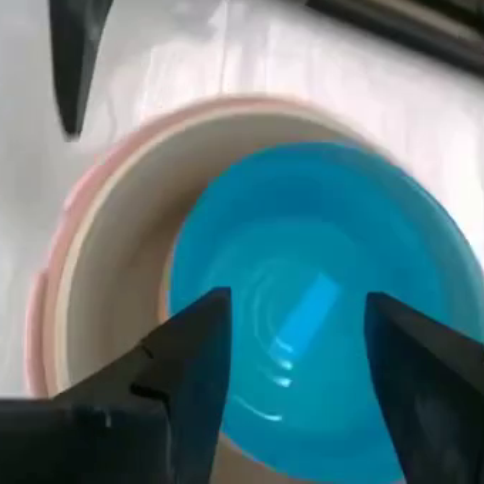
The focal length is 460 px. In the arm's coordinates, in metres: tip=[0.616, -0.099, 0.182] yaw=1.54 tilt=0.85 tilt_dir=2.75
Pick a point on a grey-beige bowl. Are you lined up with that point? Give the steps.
Grey-beige bowl: at (118, 249)
Where the gripper would land if lowered straight down: (167, 376)
Gap right in the image ≈ -0.035 m
Gap up in the image ≈ 0.041 m
Image right, in the arm's axes = (cos(yaw), sin(yaw)) = (cos(1.54), sin(1.54)) = (0.031, 1.000)
Image up, in the arm's axes = (-sin(yaw), cos(yaw)) = (-1.000, 0.031)
Move = gap right · image right + gap up · image up = -0.035 · (0.031, 1.000) + 0.041 · (-1.000, 0.031) = (-0.042, -0.034) m
New position = tip + move = (0.616, -0.099) + (-0.042, -0.034) = (0.574, -0.133) m
Length of the move = √((-0.042)² + (-0.034)²) = 0.054 m
Lined up (within 0.02 m)? 0.054 ≥ 0.02, so no
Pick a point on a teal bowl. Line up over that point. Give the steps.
Teal bowl: at (325, 269)
Where the gripper would land if lowered straight down: (167, 376)
Gap right in the image ≈ 0.059 m
Gap up in the image ≈ 0.045 m
Image right, in the arm's axes = (cos(yaw), sin(yaw)) = (cos(1.54), sin(1.54)) = (0.031, 1.000)
Image up, in the arm's axes = (-sin(yaw), cos(yaw)) = (-1.000, 0.031)
Move = gap right · image right + gap up · image up = 0.059 · (0.031, 1.000) + 0.045 · (-1.000, 0.031) = (-0.043, 0.060) m
New position = tip + move = (0.616, -0.099) + (-0.043, 0.060) = (0.573, -0.039) m
Length of the move = √((-0.043)² + 0.060²) = 0.074 m
Lined up to begin with (within 0.02 m)? 0.074 ≥ 0.02, so no
